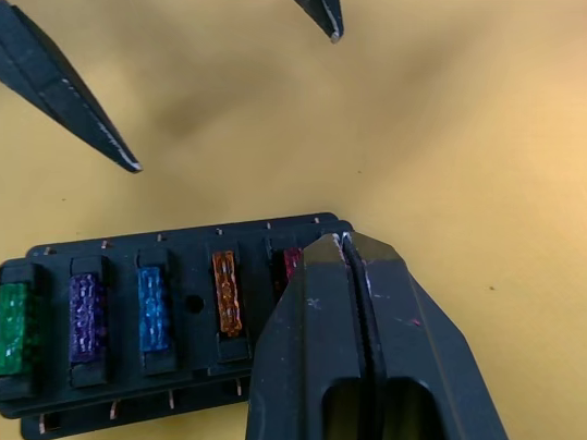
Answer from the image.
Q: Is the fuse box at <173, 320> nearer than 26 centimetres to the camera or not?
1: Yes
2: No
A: 1
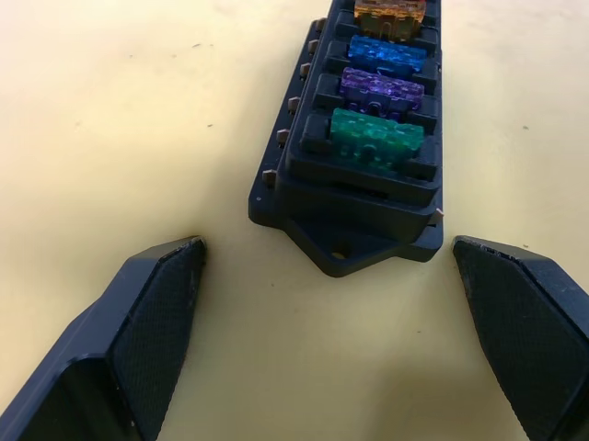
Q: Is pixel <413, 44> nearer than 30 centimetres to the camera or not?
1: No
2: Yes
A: 2
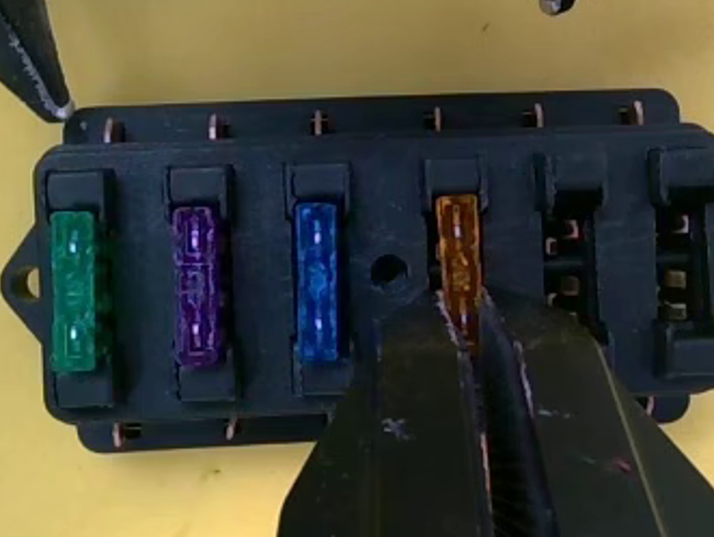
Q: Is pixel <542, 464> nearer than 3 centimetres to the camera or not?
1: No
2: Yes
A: 1
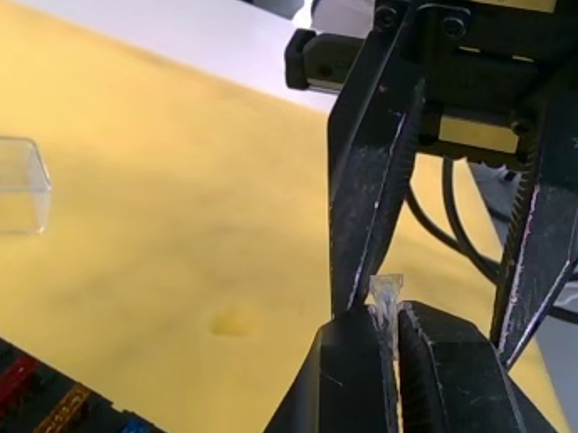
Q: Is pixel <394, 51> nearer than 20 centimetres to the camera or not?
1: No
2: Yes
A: 2
